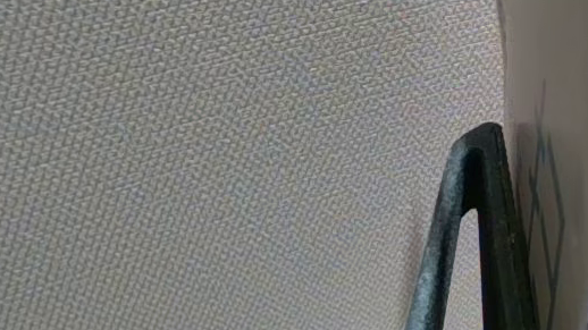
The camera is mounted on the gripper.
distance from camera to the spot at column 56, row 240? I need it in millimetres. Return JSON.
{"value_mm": 163}

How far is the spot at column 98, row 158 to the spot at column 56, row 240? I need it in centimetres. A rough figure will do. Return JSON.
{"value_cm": 2}

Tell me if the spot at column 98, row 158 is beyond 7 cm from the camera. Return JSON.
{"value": true}

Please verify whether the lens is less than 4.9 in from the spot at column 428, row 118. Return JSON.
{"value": false}

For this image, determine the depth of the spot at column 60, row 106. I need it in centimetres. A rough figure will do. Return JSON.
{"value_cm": 15}

